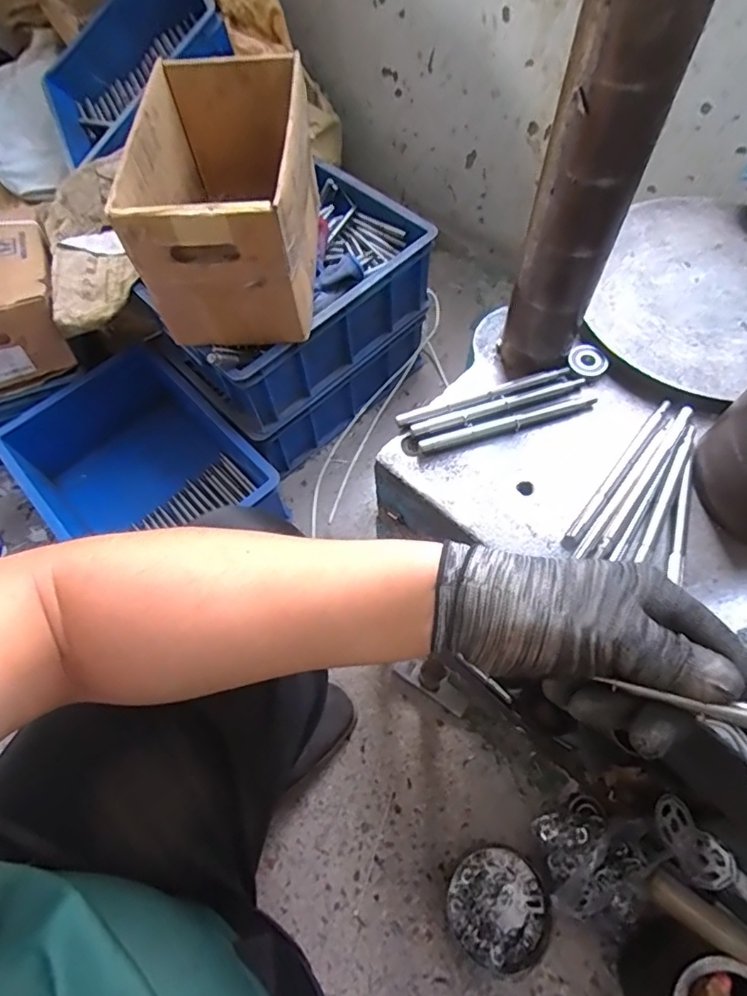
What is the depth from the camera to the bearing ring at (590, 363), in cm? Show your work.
Edge pixels: (567, 361), (608, 361)
Actual size across the view ≈ 3.8 cm
Apparent size = 608 − 567 = 41 px
Focal length ≈ 540 px
Distance from the camera = focal length × actual size ÷ apparent size = 540 × 3.8 ÷ 41 = 50.0 cm
